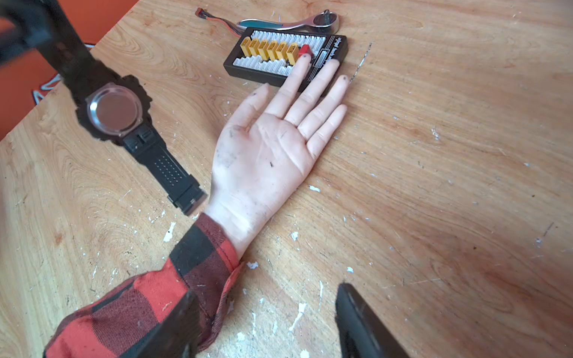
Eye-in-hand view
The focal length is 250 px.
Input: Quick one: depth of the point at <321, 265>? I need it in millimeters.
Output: 212 millimeters
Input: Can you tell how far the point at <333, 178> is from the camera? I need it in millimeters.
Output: 236 millimeters
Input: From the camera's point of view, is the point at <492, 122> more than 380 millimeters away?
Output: nope
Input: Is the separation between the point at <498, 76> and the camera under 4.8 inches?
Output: nope
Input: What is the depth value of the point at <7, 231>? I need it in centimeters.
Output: 34.6 centimeters
